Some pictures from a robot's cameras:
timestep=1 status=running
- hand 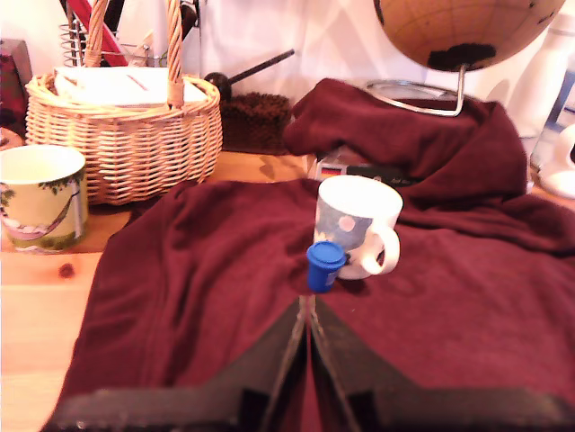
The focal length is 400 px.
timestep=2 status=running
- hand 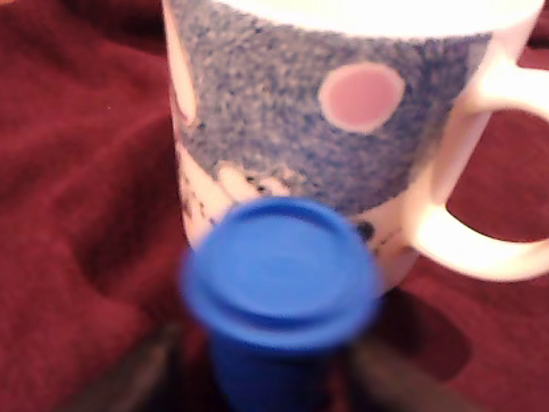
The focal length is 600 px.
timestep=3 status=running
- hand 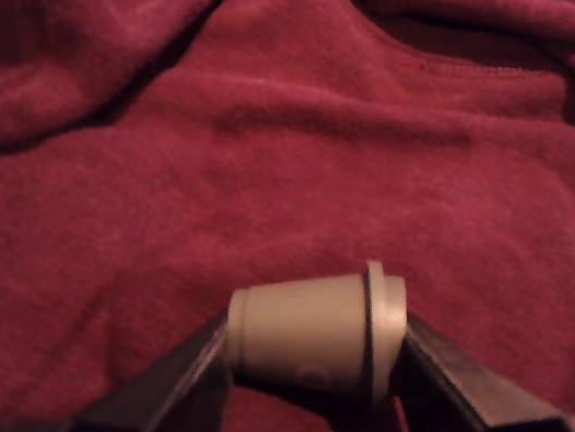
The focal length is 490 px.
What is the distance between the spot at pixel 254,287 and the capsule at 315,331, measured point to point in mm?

21 mm

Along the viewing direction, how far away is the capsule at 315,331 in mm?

113 mm

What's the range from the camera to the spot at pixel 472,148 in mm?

182 mm

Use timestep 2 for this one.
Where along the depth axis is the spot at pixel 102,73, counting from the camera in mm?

232 mm

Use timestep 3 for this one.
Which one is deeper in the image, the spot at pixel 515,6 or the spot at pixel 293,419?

The spot at pixel 515,6

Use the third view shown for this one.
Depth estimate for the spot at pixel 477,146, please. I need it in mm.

183 mm

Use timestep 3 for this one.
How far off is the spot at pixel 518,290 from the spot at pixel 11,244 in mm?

152 mm

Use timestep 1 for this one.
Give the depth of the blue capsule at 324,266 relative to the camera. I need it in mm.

366 mm

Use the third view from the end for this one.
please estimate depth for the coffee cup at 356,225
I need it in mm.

375 mm

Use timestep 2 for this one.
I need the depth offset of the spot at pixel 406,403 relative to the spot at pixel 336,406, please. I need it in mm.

-43 mm

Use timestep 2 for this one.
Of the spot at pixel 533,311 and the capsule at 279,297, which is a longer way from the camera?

The spot at pixel 533,311

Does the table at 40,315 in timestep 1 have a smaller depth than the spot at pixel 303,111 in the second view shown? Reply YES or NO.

NO

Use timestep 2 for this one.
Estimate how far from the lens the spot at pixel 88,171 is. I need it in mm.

180 mm

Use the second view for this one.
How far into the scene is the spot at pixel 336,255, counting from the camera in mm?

114 mm

